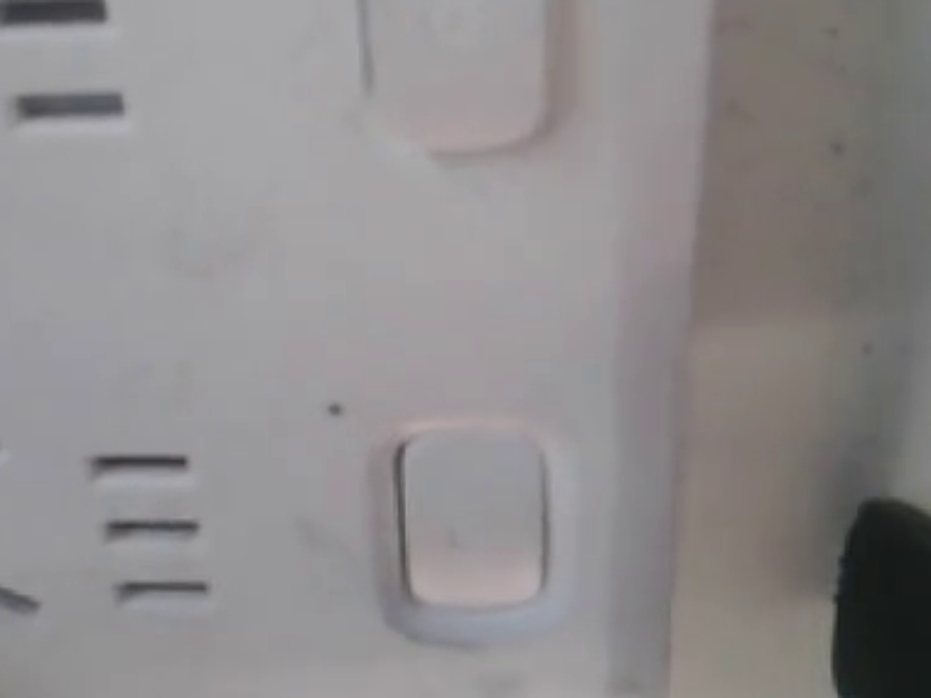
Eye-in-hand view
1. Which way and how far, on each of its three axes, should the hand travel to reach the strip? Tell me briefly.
To get to the strip: 0.011 m left, 0.041 m up and 0.025 m back.
